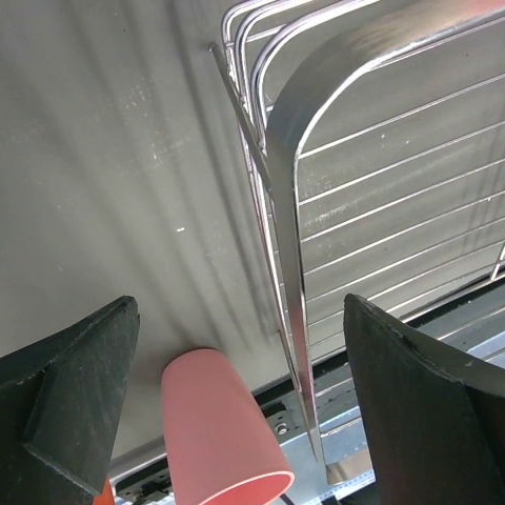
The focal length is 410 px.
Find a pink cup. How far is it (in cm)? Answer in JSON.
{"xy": [227, 460], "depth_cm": 24.6}
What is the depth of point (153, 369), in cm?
31.5
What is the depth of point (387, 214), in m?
0.290
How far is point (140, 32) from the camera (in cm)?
15.9
